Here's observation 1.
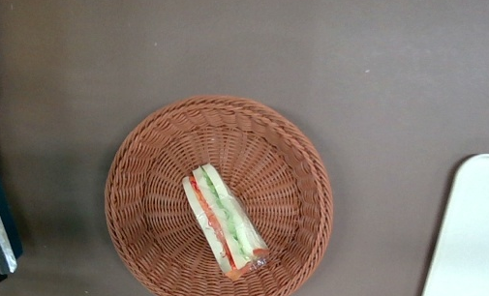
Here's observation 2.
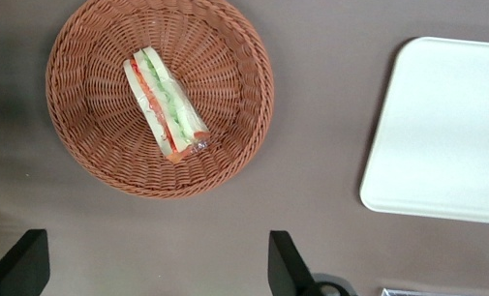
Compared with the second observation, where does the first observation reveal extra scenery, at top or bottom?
Top
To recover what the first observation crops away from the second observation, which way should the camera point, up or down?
Down
